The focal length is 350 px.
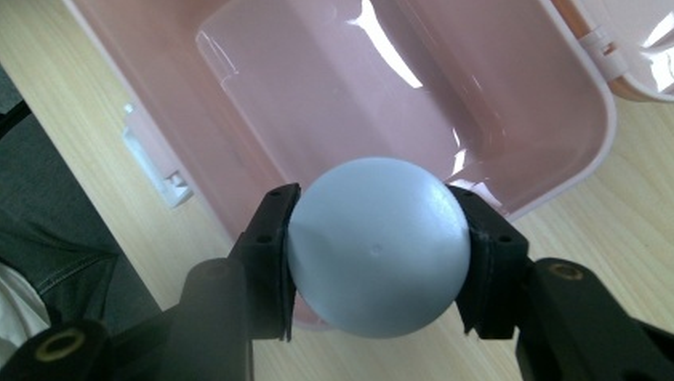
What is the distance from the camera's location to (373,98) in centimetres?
25.8

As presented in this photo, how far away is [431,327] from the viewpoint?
0.273m

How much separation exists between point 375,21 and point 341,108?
66 millimetres

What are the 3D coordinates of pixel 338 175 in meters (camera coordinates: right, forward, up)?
(0.000, 0.084, 0.004)

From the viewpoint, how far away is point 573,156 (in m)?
0.146

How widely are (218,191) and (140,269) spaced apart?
0.176 m

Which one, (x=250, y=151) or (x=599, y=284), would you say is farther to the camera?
(x=250, y=151)

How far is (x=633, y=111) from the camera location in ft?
0.798

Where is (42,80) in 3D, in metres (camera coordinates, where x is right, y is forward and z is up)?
(-0.240, 0.282, 0.090)

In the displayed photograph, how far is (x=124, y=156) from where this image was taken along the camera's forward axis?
282mm

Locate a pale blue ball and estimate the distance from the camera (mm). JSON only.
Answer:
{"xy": [380, 245], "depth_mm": 77}

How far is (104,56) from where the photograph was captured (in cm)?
14.4

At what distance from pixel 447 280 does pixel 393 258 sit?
0.043ft

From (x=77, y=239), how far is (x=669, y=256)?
0.550m

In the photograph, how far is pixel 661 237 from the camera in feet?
0.819

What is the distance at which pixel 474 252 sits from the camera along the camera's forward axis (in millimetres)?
79

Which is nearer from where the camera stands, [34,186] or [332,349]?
[332,349]

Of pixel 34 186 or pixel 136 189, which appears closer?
pixel 136 189
